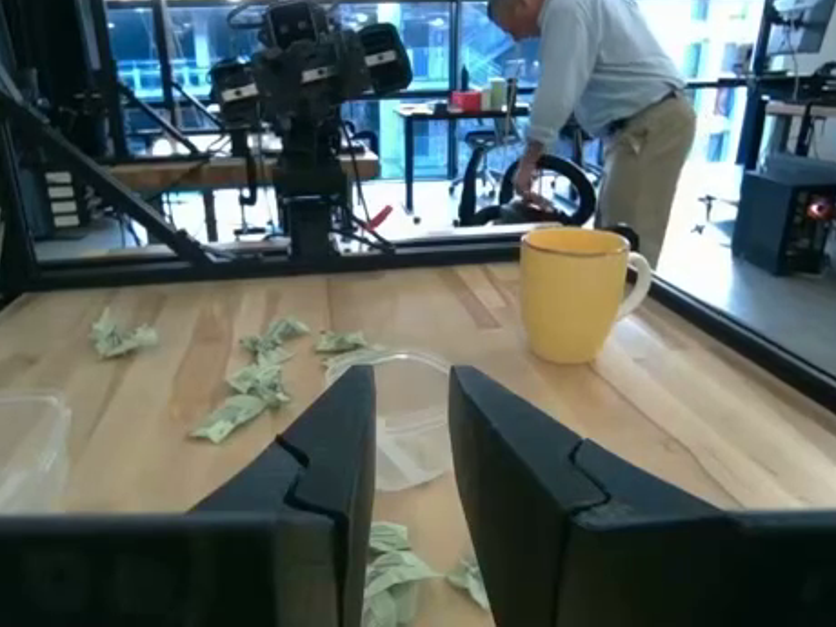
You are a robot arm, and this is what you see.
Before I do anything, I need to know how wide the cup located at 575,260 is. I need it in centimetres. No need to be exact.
I'd say 11 cm.

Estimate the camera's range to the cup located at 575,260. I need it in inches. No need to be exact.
It's 18 in away.

